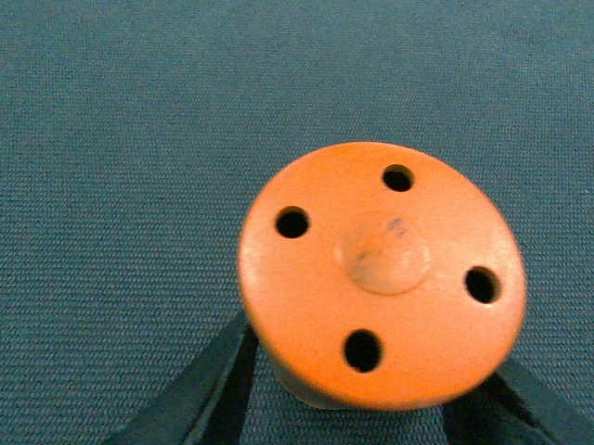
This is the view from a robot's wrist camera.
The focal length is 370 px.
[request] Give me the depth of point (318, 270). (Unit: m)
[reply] about 0.064 m
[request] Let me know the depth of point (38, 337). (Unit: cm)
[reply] about 12.6 cm
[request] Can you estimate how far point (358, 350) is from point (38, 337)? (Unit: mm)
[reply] about 118 mm
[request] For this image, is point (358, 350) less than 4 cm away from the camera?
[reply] no
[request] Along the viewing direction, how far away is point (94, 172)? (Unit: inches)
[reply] about 6.3 in
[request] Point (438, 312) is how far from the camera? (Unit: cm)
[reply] about 6.3 cm
